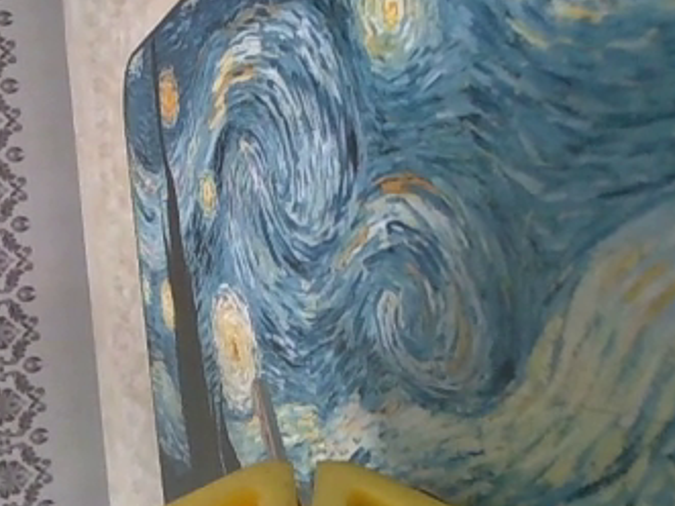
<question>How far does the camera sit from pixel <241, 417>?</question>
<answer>14 cm</answer>
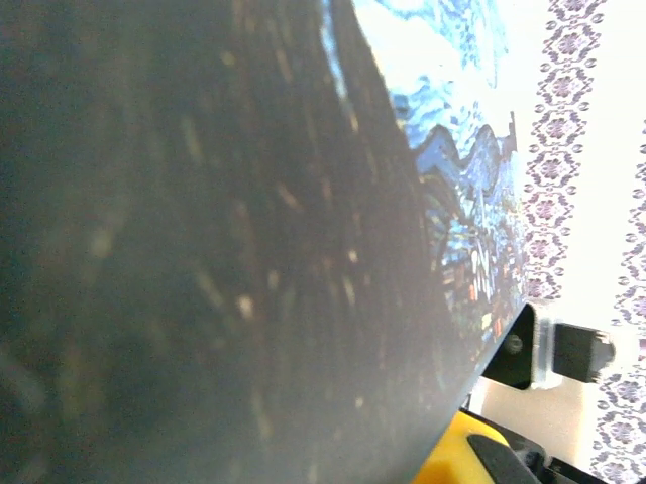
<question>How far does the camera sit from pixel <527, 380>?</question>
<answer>18 cm</answer>
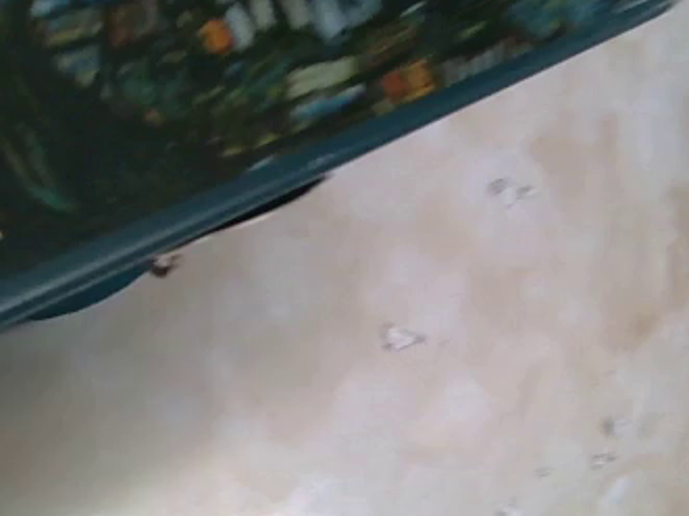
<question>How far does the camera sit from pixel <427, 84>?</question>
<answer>8 cm</answer>
